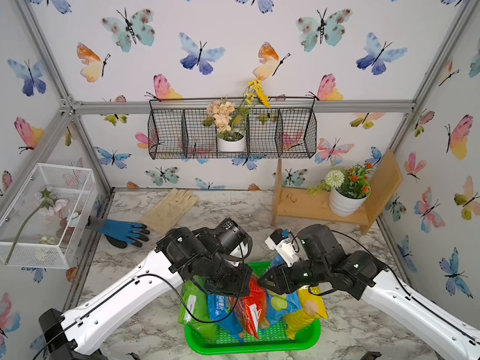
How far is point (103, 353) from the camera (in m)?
0.504
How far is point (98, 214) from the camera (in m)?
1.209
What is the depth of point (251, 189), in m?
1.251
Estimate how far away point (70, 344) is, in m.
0.389
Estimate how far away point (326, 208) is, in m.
1.070
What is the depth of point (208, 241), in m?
0.517
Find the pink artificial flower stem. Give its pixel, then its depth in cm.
(45, 201), 75.4 cm
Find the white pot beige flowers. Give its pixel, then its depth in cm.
(231, 134), 91.4 cm
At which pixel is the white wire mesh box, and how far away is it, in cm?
(43, 226), 74.0 cm
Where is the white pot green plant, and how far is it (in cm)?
(349, 188), 97.8 cm
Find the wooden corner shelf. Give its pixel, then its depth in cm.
(288, 201), 109.4 cm
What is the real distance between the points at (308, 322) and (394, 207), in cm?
66.3
